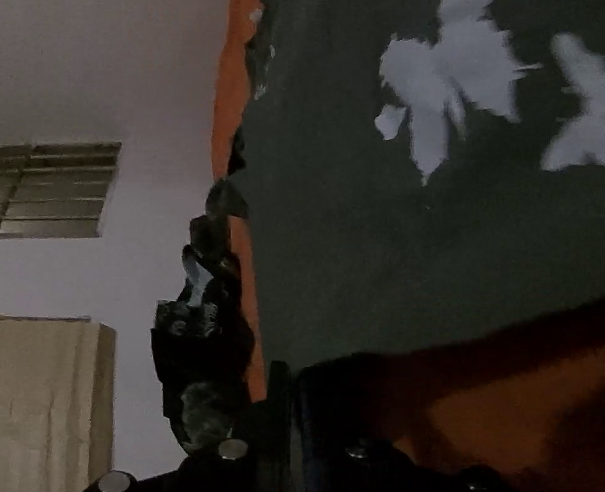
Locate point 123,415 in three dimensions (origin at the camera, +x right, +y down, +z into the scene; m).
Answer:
(-0.505, 0.472, 0.918)

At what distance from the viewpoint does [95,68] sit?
50.42 inches

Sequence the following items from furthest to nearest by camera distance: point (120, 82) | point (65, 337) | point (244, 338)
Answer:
point (120, 82), point (65, 337), point (244, 338)

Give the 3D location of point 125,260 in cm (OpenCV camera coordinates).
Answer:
(-60.1, 4.5, 120.2)

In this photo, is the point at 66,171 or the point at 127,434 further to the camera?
the point at 66,171

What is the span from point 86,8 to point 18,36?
1.106 feet

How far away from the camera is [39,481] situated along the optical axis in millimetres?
696

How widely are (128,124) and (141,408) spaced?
120.7cm

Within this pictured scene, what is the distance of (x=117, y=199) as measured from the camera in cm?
134.9

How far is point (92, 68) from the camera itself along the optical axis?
4.183 ft

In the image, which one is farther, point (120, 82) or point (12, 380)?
point (120, 82)

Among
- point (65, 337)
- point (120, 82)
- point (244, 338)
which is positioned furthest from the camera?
point (120, 82)

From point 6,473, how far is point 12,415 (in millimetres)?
176

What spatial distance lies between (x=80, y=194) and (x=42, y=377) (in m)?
0.772

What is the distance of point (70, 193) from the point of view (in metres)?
1.343

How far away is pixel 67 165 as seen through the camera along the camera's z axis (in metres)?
1.428

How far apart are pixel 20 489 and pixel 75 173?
1241mm

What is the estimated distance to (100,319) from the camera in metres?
1.065

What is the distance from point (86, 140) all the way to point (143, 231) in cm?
67.3

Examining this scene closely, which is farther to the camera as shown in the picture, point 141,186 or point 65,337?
point 141,186

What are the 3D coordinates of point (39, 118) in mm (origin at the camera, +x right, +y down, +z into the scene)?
(-1192, -606, 1380)

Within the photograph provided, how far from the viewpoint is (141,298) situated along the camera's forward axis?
3.720 feet

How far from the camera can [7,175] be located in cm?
133.4
